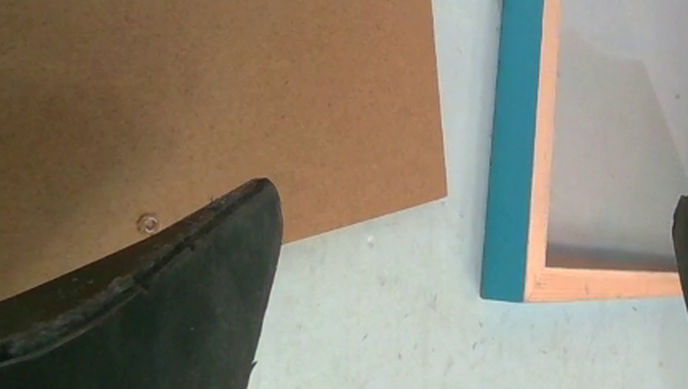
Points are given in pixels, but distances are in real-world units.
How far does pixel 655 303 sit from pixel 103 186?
1.212 ft

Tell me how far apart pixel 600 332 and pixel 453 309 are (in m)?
0.142

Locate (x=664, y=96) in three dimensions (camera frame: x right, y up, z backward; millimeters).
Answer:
(217, 65, -432)

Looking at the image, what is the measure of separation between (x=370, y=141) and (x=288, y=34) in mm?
44

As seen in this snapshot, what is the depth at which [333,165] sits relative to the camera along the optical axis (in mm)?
210

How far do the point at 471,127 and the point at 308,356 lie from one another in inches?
4.34

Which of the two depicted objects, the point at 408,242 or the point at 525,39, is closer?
the point at 408,242

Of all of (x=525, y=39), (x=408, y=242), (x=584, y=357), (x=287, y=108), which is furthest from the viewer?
(x=584, y=357)

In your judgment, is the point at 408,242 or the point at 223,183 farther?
the point at 408,242

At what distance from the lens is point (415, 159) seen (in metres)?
0.236

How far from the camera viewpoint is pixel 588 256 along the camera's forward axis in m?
0.346

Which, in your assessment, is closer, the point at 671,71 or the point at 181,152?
the point at 181,152

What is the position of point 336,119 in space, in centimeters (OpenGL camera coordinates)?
(-0.2, 2.3, -21.0)

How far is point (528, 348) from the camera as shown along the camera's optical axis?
30.5 centimetres

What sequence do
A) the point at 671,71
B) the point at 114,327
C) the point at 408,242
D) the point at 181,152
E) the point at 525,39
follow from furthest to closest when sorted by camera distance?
the point at 671,71 > the point at 525,39 > the point at 408,242 > the point at 181,152 > the point at 114,327

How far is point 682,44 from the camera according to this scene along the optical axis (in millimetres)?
458

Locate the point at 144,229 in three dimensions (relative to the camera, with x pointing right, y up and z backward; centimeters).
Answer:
(-4.4, -0.7, -16.9)

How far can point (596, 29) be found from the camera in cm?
35.2

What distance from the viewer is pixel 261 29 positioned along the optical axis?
190 mm

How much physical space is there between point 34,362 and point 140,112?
0.098 metres

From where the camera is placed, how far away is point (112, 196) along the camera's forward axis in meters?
0.164

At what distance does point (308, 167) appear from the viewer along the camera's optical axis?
0.203m

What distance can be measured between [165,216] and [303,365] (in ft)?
0.216
